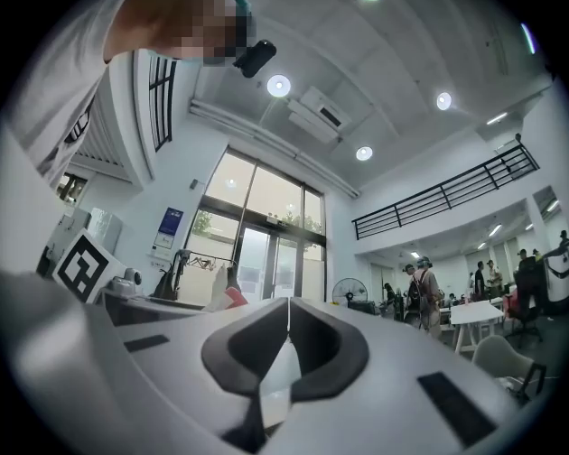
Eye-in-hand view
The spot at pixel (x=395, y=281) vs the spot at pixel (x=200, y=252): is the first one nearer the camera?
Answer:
No.
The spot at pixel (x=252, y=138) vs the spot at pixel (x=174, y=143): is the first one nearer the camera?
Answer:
No.
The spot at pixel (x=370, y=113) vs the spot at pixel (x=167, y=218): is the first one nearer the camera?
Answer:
No.
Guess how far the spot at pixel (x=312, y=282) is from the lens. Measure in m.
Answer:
Around 3.42m.
